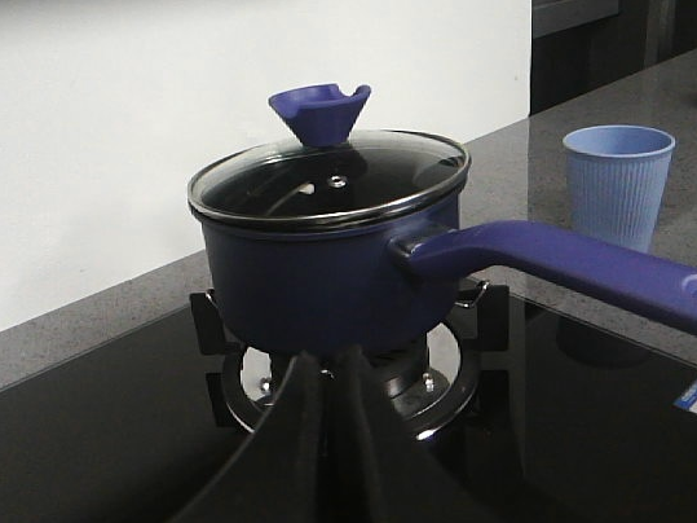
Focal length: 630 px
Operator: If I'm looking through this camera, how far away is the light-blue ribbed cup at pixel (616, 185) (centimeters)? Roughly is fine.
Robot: approx. 48 centimeters
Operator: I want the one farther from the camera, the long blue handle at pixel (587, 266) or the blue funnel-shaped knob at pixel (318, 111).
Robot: the blue funnel-shaped knob
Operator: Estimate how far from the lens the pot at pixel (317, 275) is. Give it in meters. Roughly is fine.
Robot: approx. 0.31 meters
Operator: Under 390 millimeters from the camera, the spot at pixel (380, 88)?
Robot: no
